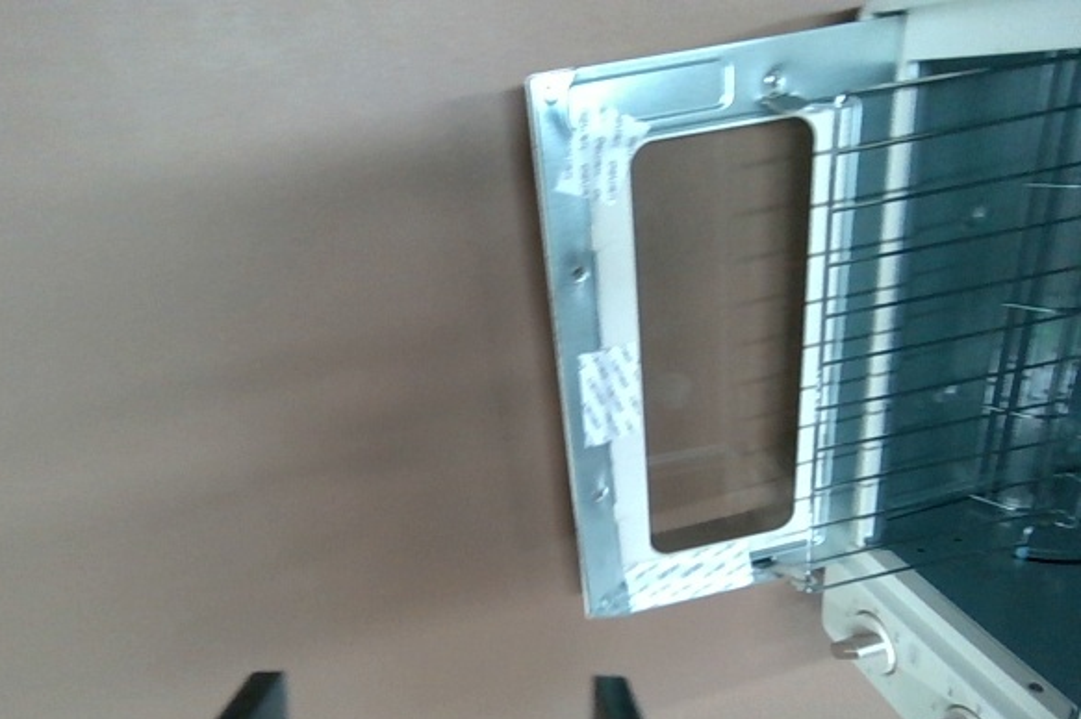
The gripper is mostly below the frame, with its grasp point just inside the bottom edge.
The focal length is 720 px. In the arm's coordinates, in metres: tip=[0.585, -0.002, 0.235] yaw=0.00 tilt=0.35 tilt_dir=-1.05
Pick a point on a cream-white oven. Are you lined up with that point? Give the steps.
Cream-white oven: pixel (979, 714)
Going straight down, the gripper lands at: (392, 362)
Offset right in the image: about 0.258 m
Offset up in the image: about -0.150 m
Image right, in the arm's axes = (cos(yaw), sin(yaw)) = (cos(0.00), sin(0.00)) = (1.000, 0.000)
Image up, in the arm's axes = (-sin(yaw), cos(yaw)) = (0.000, 1.000)
Move = offset right * image right + offset up * image up = 0.258 * (1.000, 0.000) + (-0.150) * (0.000, 1.000) = (0.258, -0.150) m
New position = tip + move = (0.585, -0.002) + (0.258, -0.150) = (0.843, -0.152) m
Length of the move = sqrt(0.258^2 + (-0.150)^2) = 0.298 m
Lined up (within 0.02 m)? 0.298 >= 0.02, so no
